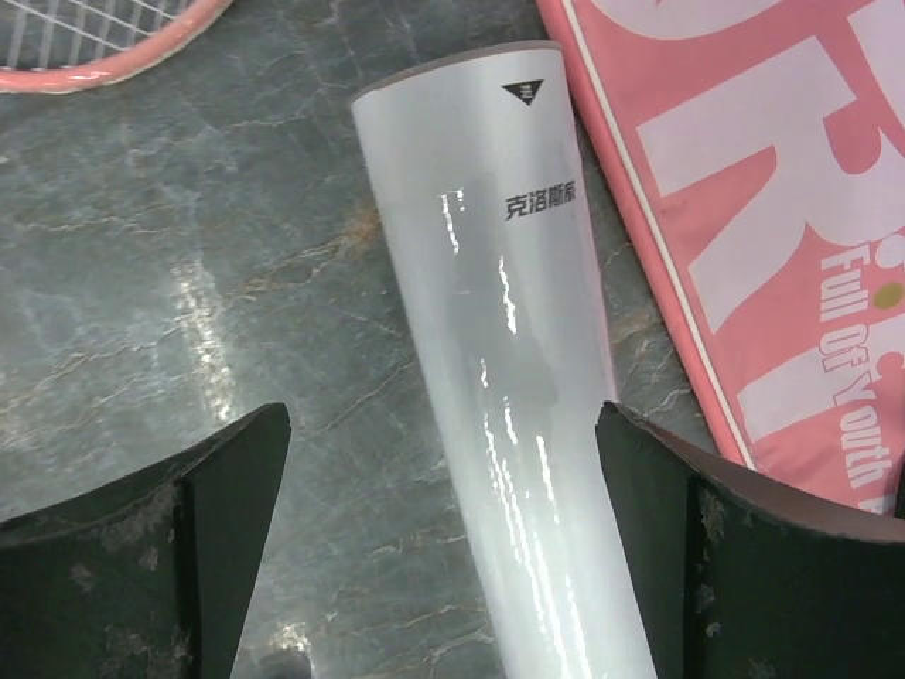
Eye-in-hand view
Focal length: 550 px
If the pink bag seen at 745,119 were dragged vertically to the bottom of the photo, would the bottom-right quarter contain it? Yes
After exchanging the two side halves of this picture, would the left half contain the part of the pink bag seen at 745,119? Yes
